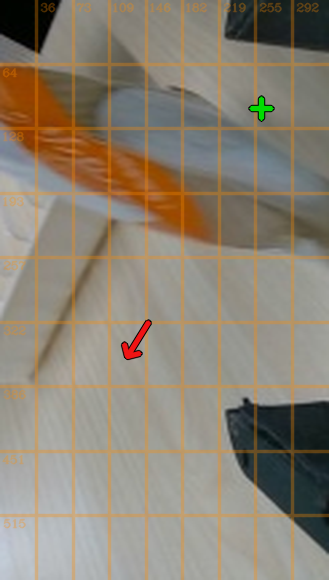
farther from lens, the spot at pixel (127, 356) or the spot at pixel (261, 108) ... the spot at pixel (127, 356)
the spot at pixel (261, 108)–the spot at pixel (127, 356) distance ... 168 mm
